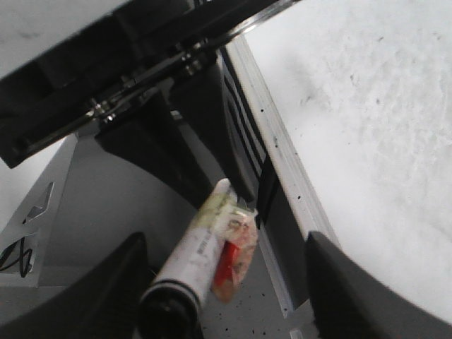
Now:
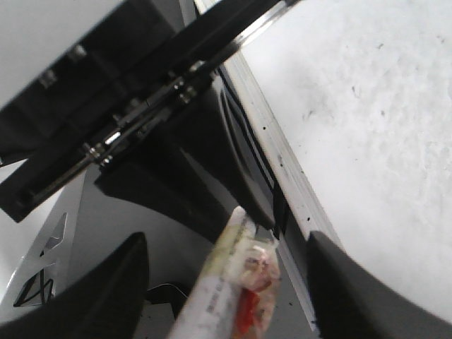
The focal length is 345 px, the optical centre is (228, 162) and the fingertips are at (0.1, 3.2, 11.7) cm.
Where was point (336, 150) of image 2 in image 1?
[330, 134]
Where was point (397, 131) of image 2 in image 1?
[390, 118]
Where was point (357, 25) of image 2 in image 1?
[360, 19]
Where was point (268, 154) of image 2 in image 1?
[264, 135]
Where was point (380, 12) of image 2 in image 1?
[382, 8]
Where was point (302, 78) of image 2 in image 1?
[303, 64]
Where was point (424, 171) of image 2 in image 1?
[412, 156]
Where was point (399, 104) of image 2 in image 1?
[394, 94]
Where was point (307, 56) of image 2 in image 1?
[309, 45]
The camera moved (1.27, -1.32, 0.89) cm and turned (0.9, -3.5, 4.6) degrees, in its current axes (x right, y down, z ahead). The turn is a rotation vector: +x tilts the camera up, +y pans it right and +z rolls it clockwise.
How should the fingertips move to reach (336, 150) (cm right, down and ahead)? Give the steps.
Same point in image 1: (330, 134)
Lens distortion: small
With the camera's turn undone = (330, 134) rotated by (-0.9, 3.5, -4.6) degrees = (351, 130)
Disparity in y = 130 - 150 = -20 px
Pixels from centre = 130 - 162 = -32 px
Depth = (focal length * move down - pixels from centre * move ahead) / disparity = (345 * (-1.32) - (-32) * 0.89) / (-20) = (-455.4 - (-28.48)) / (-20) = -426.92 / (-20) = 21.3 cm
Right of the camera = (x - centre x) * depth / focal length = (336 - 228) * 21.3 / 345 = 6.7 cm
Down from the camera = (y - centre y) * depth / focal length = (150 - 162) * 21.3 / 345 = -0.7 cm
From the fingertips = (right, down, depth) - fingertips = (6.7, -0.7, 21.3) - (0.1, 3.2, 11.7) = (6.6, -3.9, 9.6) cm
If I closed now, would that point be between the fingertips? no
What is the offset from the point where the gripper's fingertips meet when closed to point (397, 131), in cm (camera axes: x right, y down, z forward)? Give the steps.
Same point in image 1: (390, 118)
Lens distortion: small
With the camera's turn undone = (390, 118) rotated by (-0.9, 3.5, -4.6) degrees = (412, 108)
Disparity in y = 108 - 131 = -23 px
Pixels from centre = 108 - 162 = -54 px
Depth = (focal length * move down - pixels from centre * move ahead) / disparity = (345 * (-1.32) - (-54) * 0.89) / (-23) = (-455.4 - (-48.06)) / (-23) = -407.34 / (-23) = 17.7 cm
Right of the camera = (x - centre x) * depth / focal length = (397 - 228) * 17.7 / 345 = 8.7 cm
Down from the camera = (y - centre y) * depth / focal length = (131 - 162) * 17.7 / 345 = -1.6 cm
From the fingertips = (right, down, depth) - fingertips = (8.7, -1.6, 17.7) - (0.1, 3.2, 11.7) = (8.6, -4.8, 6.0) cm
If I closed now, would that point be between the fingertips? no
